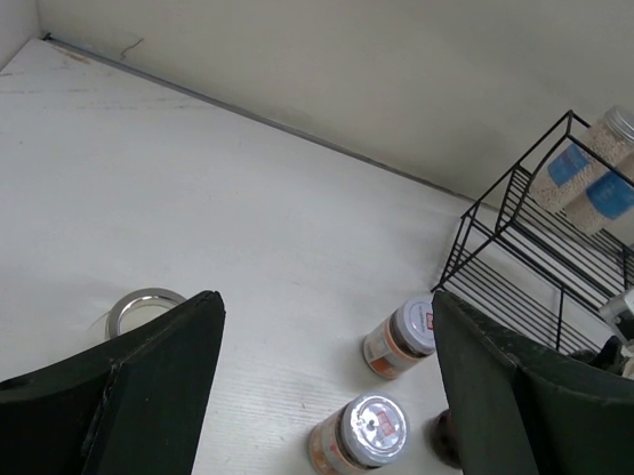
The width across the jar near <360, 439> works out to 6 cm.
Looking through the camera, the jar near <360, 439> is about 37 cm away.
